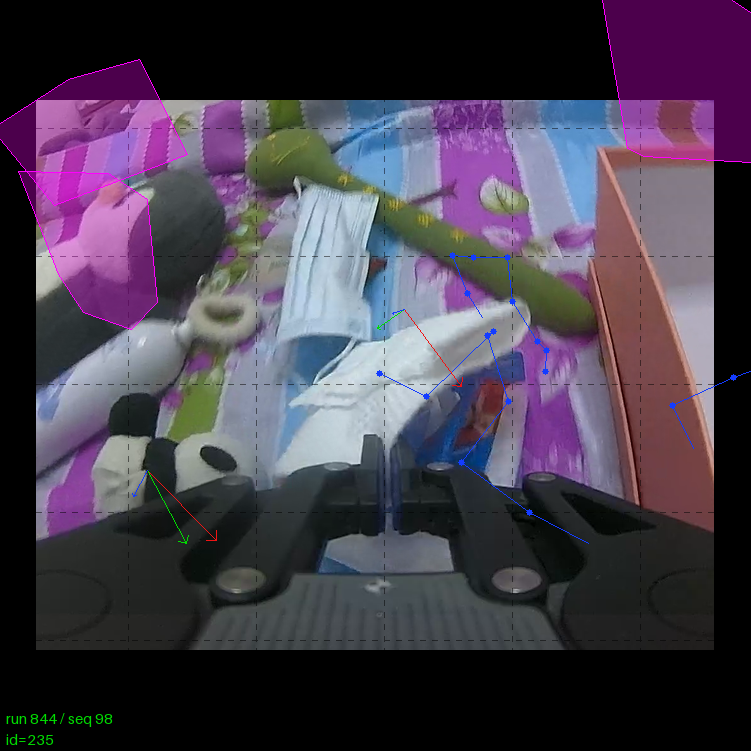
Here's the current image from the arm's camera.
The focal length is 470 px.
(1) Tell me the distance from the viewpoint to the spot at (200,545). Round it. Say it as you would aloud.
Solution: seven centimetres
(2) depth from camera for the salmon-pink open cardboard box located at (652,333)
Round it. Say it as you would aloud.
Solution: seventeen centimetres
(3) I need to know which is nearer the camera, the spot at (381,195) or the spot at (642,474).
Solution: the spot at (642,474)
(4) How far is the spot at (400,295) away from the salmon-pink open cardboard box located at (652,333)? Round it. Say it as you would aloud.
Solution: twenty-two centimetres
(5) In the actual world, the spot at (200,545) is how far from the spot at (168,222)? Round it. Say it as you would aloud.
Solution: thirty-nine centimetres
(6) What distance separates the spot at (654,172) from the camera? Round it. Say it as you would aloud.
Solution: twenty-three centimetres
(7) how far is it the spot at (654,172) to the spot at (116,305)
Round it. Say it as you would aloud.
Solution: forty-four centimetres
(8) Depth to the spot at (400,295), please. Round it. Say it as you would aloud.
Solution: thirty-six centimetres
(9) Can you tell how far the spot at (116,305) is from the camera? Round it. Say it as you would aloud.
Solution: thirty-nine centimetres
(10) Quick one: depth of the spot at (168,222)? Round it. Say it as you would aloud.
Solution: thirty-eight centimetres
